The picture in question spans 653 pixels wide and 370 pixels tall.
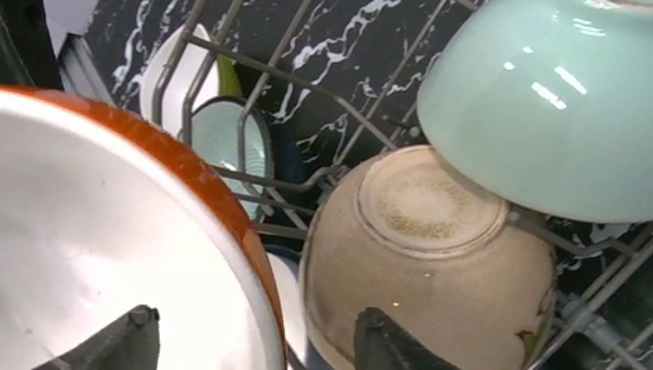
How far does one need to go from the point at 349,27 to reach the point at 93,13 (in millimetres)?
426

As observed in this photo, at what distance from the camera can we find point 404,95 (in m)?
0.415

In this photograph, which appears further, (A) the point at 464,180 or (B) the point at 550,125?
(A) the point at 464,180

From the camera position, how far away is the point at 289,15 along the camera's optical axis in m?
0.502

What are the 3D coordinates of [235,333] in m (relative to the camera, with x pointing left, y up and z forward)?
(0.023, -0.037, 0.148)

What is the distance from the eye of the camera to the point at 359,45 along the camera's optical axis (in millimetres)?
448

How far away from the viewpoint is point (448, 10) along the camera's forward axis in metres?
0.404

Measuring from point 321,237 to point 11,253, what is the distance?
4.79 inches

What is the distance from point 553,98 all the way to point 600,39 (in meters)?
0.023

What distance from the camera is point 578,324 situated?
0.903ft

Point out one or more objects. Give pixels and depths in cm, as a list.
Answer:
- tan bowl (431, 256): 22.1 cm

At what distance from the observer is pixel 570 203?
0.713 feet

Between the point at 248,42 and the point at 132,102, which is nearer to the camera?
the point at 248,42

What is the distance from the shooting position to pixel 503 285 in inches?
8.83

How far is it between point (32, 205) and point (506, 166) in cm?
15.8

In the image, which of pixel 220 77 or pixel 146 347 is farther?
pixel 220 77

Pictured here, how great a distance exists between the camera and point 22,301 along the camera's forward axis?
0.557 feet

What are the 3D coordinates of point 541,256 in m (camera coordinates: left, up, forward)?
(-0.082, -0.028, 0.237)
